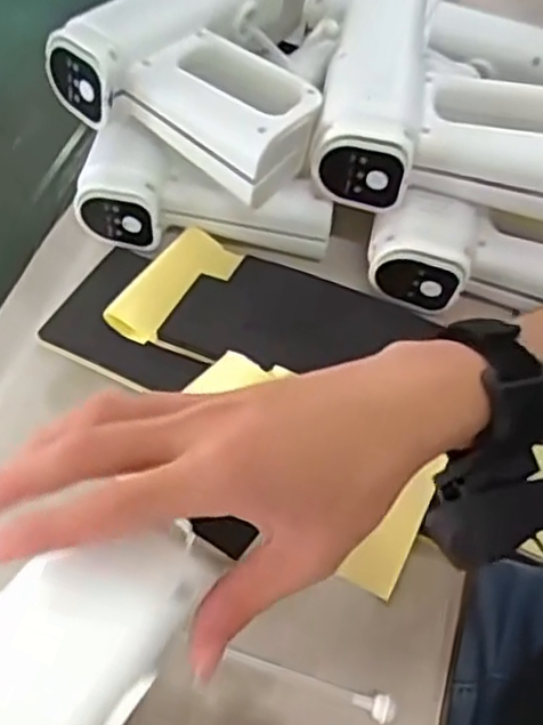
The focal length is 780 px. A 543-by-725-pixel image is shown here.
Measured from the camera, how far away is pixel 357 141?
475 millimetres

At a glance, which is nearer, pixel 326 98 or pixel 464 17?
pixel 326 98

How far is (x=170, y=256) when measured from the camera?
0.54m

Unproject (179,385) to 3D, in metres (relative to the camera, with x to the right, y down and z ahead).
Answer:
(-0.059, 0.014, 0.495)

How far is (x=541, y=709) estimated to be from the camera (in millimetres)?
494

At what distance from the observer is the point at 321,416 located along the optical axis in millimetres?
285

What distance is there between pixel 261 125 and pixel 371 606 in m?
0.29

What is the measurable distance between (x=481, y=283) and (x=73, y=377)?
280 mm

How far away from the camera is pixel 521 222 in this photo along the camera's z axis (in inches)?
20.63

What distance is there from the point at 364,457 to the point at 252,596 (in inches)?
2.64

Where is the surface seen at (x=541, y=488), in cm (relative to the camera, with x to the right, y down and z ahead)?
(12.0, 5.6, 35.0)

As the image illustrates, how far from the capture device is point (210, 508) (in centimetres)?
27.4

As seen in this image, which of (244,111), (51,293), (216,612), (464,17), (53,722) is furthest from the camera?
(464,17)

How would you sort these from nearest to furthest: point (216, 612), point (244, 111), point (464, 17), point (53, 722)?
point (53, 722) < point (216, 612) < point (244, 111) < point (464, 17)

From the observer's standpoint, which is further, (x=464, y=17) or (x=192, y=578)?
(x=464, y=17)

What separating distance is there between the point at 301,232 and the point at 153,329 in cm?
12.5

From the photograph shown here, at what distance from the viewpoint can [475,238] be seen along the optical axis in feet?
1.71

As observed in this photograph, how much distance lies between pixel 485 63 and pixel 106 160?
31.4 centimetres

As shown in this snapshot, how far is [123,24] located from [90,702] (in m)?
0.42

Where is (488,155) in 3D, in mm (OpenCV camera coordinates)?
(136, -130, 486)

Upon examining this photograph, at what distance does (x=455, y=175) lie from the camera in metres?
0.49

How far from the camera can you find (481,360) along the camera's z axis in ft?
1.06

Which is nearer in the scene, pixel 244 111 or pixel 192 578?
pixel 192 578
